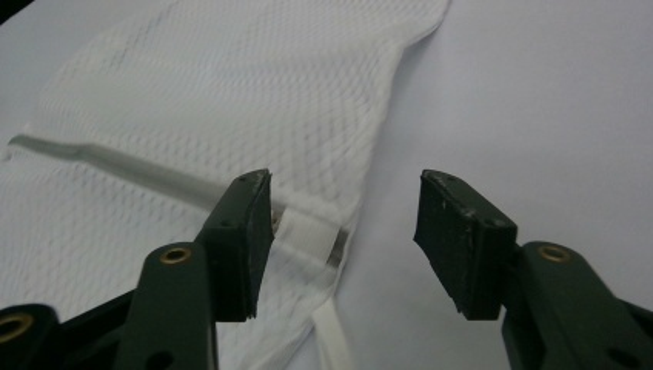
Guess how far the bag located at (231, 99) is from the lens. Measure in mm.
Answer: The bag located at (231, 99) sits about 224 mm away.
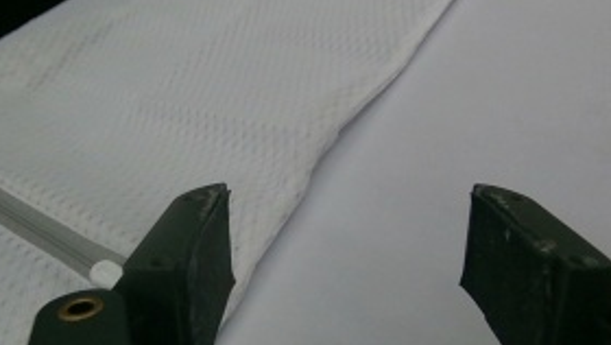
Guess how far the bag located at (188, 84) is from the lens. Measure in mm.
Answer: The bag located at (188, 84) sits about 336 mm away.
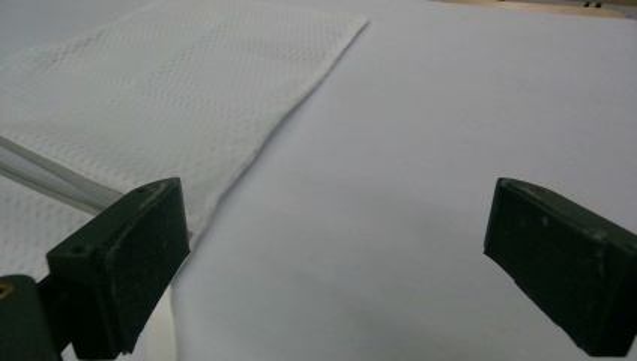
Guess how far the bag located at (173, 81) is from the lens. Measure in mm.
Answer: The bag located at (173, 81) sits about 286 mm away.
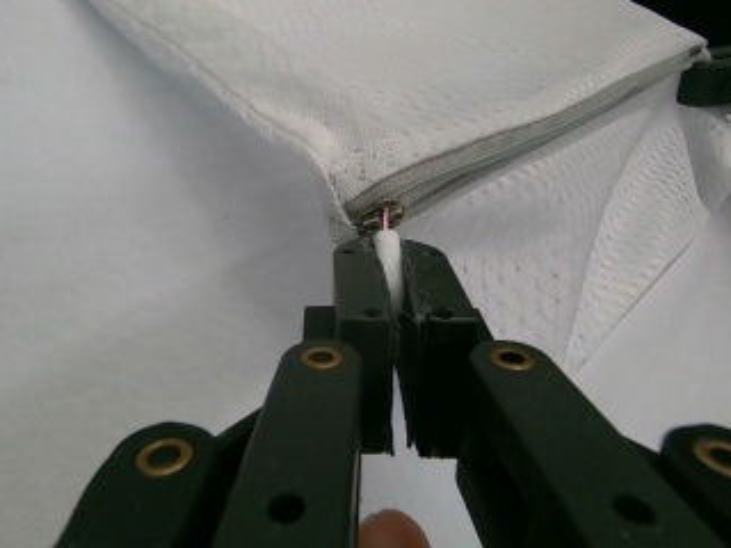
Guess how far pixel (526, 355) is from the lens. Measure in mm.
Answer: Pixel (526, 355) sits about 75 mm away.
